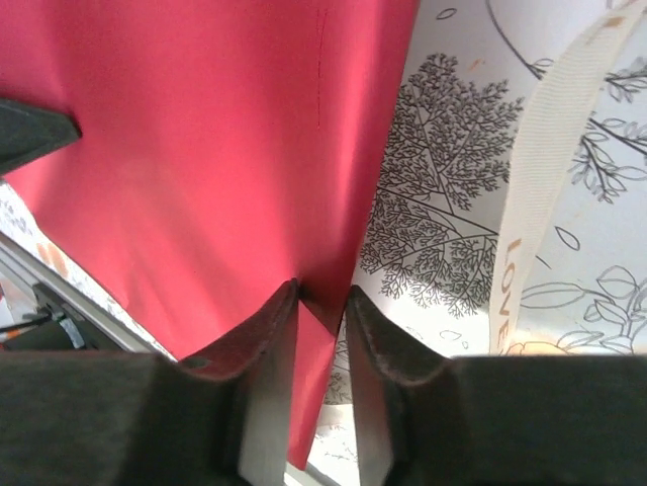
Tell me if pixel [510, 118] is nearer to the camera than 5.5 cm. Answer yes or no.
no
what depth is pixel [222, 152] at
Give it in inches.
about 6.7 in
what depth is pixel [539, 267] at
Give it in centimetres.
about 12.4 cm
